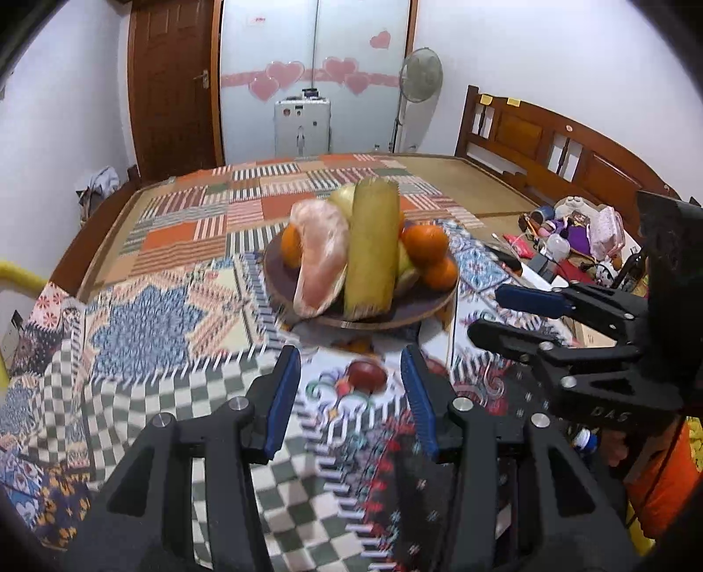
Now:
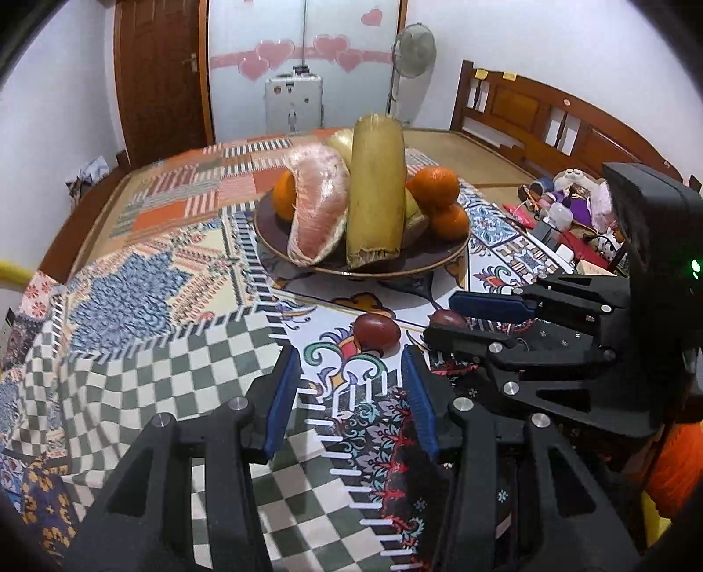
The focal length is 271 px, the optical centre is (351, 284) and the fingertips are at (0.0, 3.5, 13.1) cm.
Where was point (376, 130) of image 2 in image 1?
[373, 196]
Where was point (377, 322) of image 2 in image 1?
[368, 367]
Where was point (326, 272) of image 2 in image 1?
[327, 320]
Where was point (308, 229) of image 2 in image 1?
[312, 284]
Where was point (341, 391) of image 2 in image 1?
[335, 423]
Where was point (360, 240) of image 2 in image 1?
[356, 297]
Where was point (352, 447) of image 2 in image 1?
[342, 468]
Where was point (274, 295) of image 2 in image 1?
[281, 336]
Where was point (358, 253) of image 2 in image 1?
[354, 307]
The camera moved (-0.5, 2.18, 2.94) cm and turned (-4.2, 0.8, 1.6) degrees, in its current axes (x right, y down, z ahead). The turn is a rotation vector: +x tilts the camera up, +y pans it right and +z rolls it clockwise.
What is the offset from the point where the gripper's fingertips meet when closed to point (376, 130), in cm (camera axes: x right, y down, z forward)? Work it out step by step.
In image 1: (373, 196)
Lens distortion: too large to triangulate
Depth by eye ≈ 16.3 cm
Right of the camera ≈ 1.7 cm
Down from the camera ≈ -10.5 cm
From the fingertips = (right, down, depth) − fingertips = (1.7, -10.5, 16.3) − (0.0, 3.5, 13.1) = (1.7, -14.0, 3.2) cm
Between the fingers? no
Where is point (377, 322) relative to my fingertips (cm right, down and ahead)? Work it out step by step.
In image 1: (368, 367)
Lens distortion: too large to triangulate
Depth by eye ≈ 15.5 cm
Right of the camera = (x − centre x) × depth / focal length = (377 − 351) × 15.5 / 271 = 1.5 cm
Down from the camera = (y − centre y) × depth / focal length = (322 − 284) × 15.5 / 271 = 2.2 cm
From the fingertips = (right, down, depth) − fingertips = (1.5, 2.2, 15.5) − (0.0, 3.5, 13.1) = (1.5, -1.3, 2.4) cm
Between the fingers? no
